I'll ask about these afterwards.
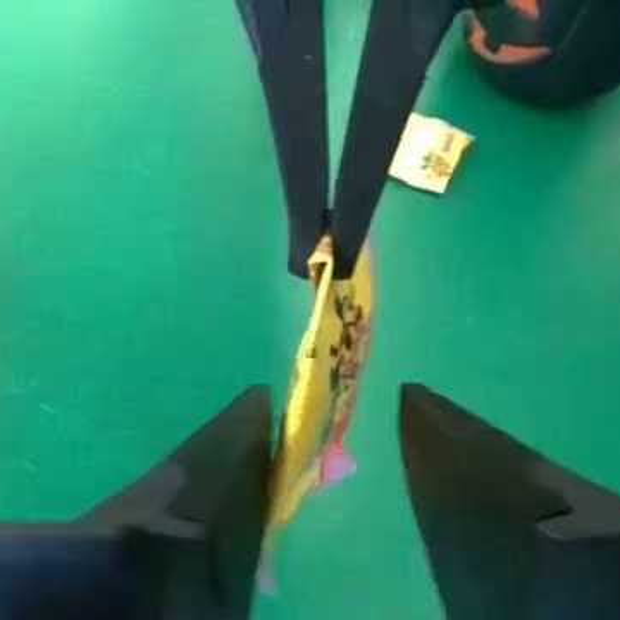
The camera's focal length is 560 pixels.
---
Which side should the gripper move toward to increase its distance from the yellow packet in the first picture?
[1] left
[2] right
[1] left
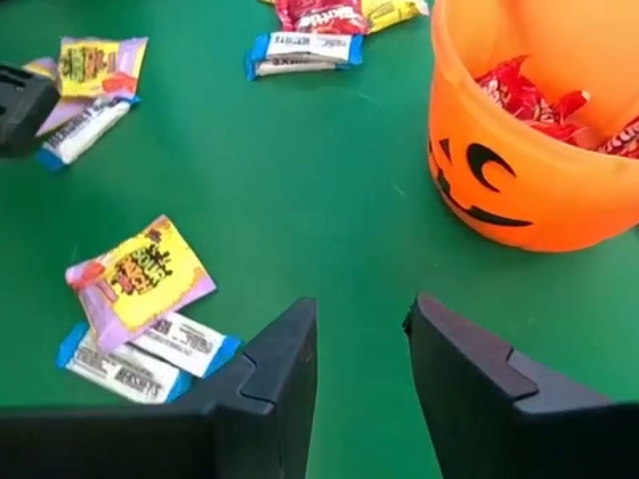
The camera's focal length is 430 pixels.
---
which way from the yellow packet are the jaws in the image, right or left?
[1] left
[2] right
[2] right
